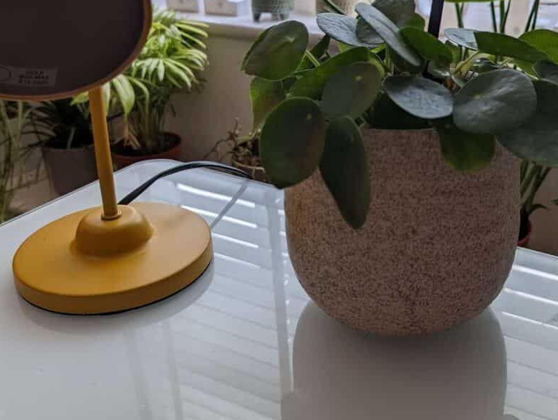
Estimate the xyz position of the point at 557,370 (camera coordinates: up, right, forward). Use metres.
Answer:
(-0.13, 0.23, 0.57)

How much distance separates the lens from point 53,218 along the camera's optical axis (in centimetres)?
86

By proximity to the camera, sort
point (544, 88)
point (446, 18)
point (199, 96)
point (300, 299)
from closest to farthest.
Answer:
point (544, 88), point (300, 299), point (446, 18), point (199, 96)

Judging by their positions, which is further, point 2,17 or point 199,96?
point 199,96

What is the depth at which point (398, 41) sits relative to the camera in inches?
18.4

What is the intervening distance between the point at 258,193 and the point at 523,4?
0.59 metres

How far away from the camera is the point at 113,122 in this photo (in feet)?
4.76

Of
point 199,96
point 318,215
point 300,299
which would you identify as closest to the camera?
point 318,215

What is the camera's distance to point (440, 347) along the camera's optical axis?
0.60 meters

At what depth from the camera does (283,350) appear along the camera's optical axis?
62 cm

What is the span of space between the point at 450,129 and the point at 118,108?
3.37ft

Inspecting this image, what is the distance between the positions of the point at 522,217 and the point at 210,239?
52cm

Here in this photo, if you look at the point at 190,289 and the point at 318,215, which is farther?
the point at 190,289

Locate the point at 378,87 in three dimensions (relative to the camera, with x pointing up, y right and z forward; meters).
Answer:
(0.08, 0.06, 0.44)

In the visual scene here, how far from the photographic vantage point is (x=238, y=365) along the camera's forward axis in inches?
23.7

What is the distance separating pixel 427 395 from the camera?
0.55 meters

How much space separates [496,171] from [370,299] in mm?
137

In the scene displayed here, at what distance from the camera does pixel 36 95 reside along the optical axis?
58 cm

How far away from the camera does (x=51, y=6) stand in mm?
571

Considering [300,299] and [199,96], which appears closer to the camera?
[300,299]

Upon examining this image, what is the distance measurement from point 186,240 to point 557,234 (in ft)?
2.29

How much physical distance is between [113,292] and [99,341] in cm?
5

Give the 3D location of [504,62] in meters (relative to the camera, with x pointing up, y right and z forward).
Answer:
(0.12, 0.18, 0.56)
